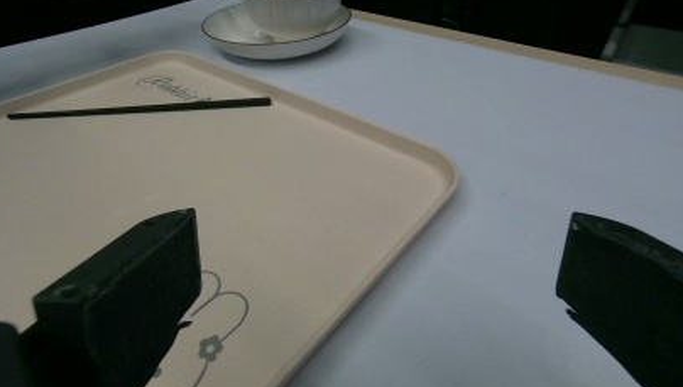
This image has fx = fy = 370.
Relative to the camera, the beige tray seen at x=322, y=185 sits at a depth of 0.253 metres.
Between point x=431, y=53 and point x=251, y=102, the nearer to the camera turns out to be point x=251, y=102.
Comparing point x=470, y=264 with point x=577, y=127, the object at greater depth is point x=577, y=127.
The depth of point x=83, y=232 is 0.229 metres.
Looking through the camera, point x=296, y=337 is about 0.175 metres away.
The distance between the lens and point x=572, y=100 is 0.330 metres.
